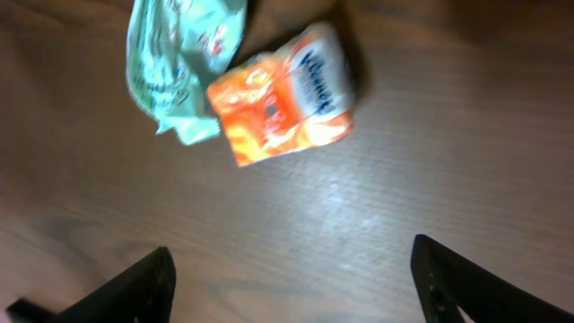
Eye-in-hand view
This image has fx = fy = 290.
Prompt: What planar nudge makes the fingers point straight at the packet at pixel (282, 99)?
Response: 0.1 centimetres left / 3.9 centimetres up

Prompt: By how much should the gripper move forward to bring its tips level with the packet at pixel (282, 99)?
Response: ~7.0 centimetres

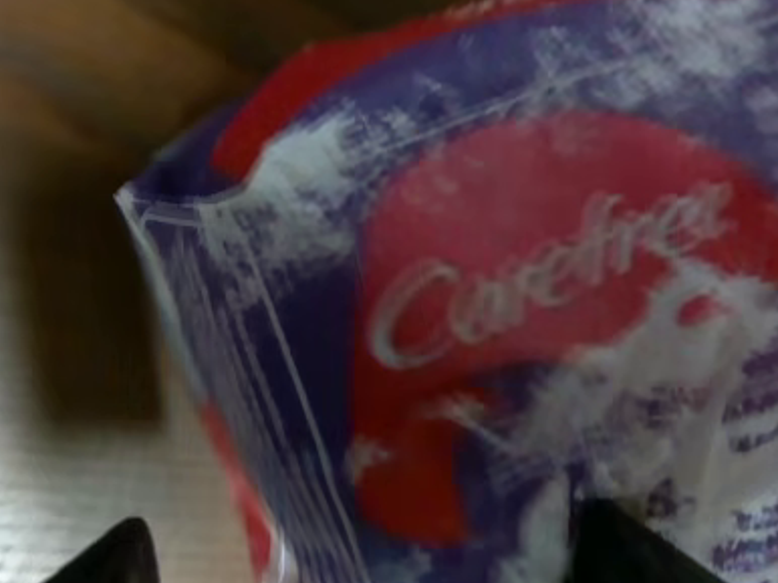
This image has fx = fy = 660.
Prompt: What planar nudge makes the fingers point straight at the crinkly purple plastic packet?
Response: 2.2 centimetres right / 5.0 centimetres up

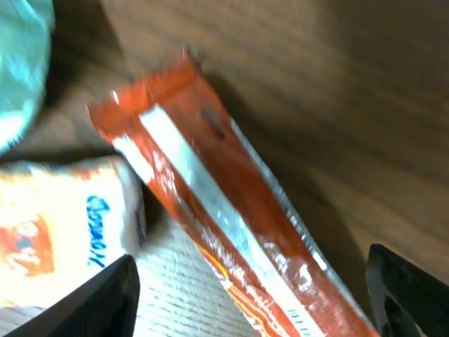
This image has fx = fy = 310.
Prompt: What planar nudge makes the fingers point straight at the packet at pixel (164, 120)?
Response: 3.1 centimetres left / 3.8 centimetres up

